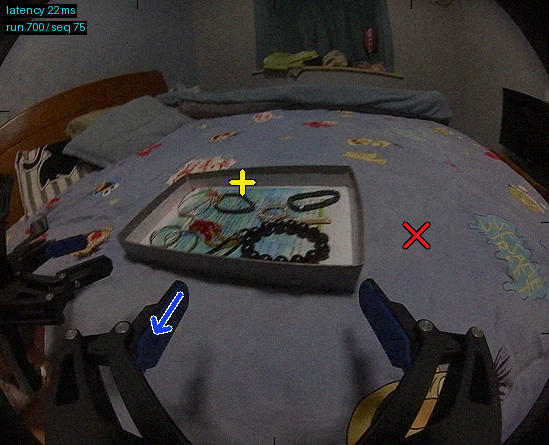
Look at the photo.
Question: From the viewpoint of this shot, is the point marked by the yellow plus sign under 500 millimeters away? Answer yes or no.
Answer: Yes

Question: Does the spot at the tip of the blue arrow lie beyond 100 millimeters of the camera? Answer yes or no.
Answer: No

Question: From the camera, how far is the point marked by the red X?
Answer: Roughly 202 millimeters

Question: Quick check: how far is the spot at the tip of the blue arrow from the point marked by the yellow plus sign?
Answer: Roughly 303 millimeters

